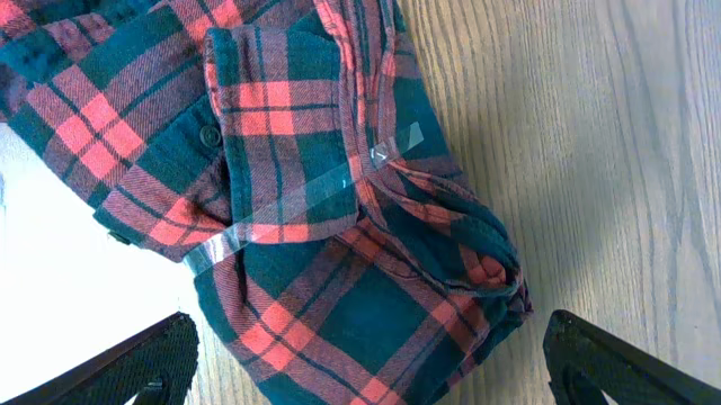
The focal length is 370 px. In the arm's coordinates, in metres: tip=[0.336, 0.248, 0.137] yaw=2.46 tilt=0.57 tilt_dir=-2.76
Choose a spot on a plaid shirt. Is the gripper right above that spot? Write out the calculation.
Plaid shirt: pixel (317, 203)
Where the gripper would land: (302, 272)
Error right in the picture ≈ 0.007 m
Error up in the picture ≈ 0.037 m
Picture right, in the arm's axes = (cos(yaw), sin(yaw)) = (cos(2.46), sin(2.46)) = (-0.777, 0.630)
Picture up, in the arm's axes = (-sin(yaw), cos(yaw)) = (-0.630, -0.777)
Move = error right × picture right + error up × picture up = 0.007 × (-0.777, 0.630) + 0.037 × (-0.630, -0.777) = (-0.029, -0.024) m
Goal = tip + move = (0.336, 0.248) + (-0.029, -0.024) = (0.307, 0.224) m
Distance to move = √((-0.029)² + (-0.024)²) = 0.038 m
Lined up (within 0.02 m)? 0.038 ≥ 0.02, so no
